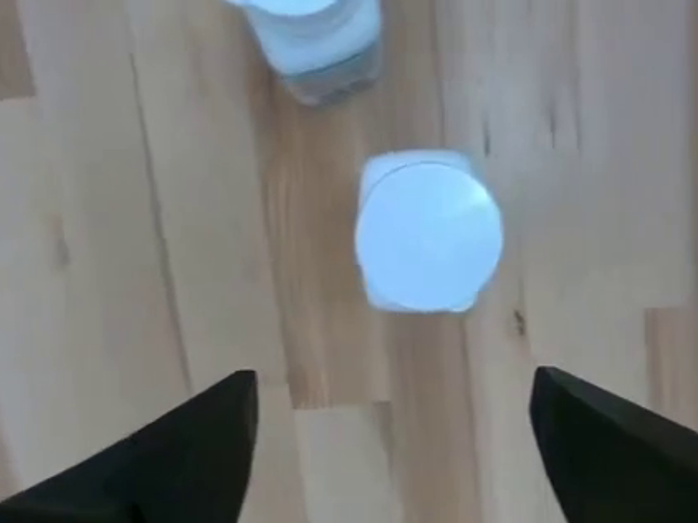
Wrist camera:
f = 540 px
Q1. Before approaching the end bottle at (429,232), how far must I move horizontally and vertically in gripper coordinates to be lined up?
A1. Move the gripper 1.2 centimeters to the right and 2.3 centimeters up.

